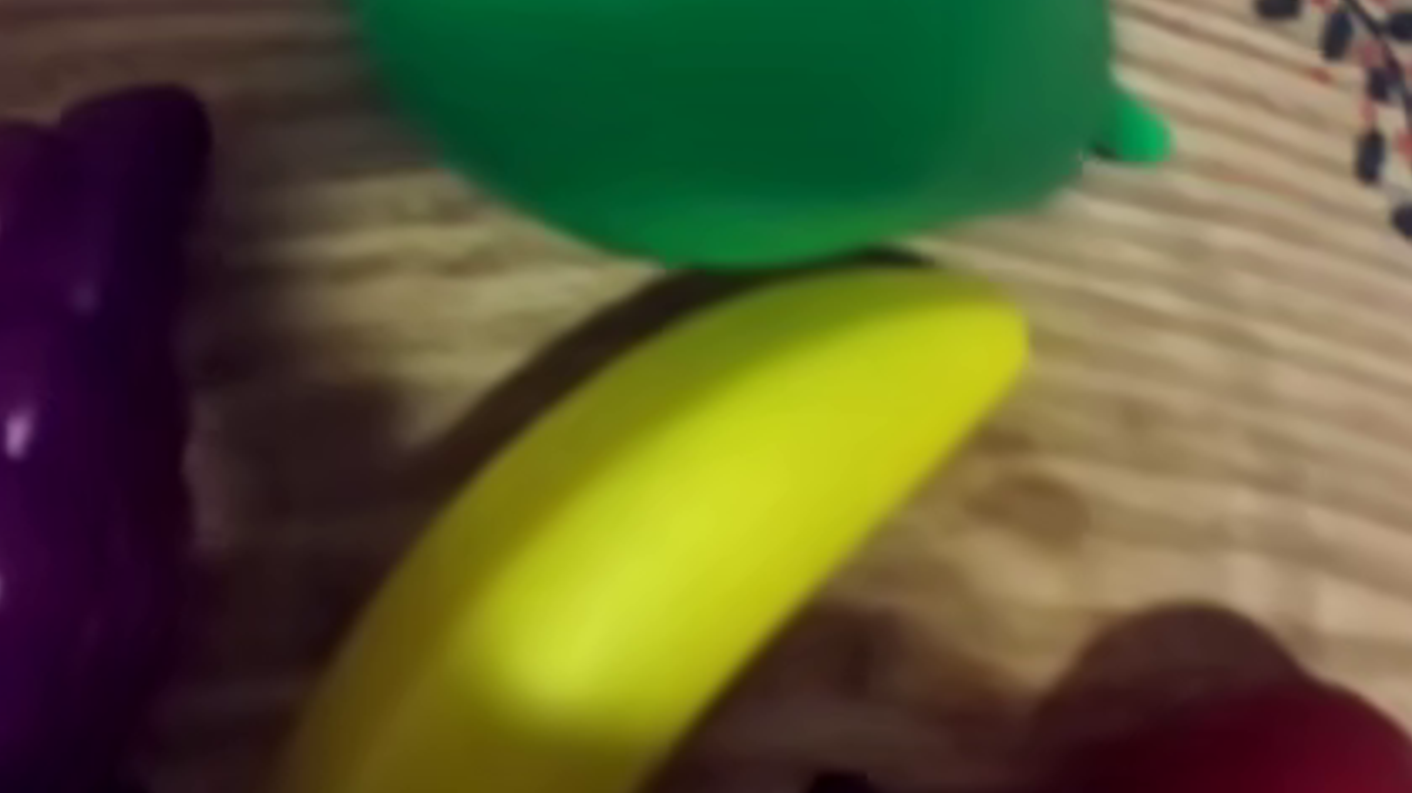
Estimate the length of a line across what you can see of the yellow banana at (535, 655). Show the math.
True span ≈ 3.1 cm
Edges: (399, 565), (673, 748)
Span in the image = √((673 − 399)² + (748 − 565)²) = 329 px
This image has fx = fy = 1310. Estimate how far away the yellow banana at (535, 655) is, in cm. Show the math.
Distance from the camera = focal length × true span ÷ span in the image = 1310 × 3.1 ÷ 329 = 12.3 cm
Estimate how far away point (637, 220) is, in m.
0.109
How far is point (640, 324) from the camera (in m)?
0.142
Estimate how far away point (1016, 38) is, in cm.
9.8
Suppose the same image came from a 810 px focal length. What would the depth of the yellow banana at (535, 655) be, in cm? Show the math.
Distance from the camera = focal length × true span ÷ span in the image = 810 × 3.1 ÷ 329 = 7.6 cm
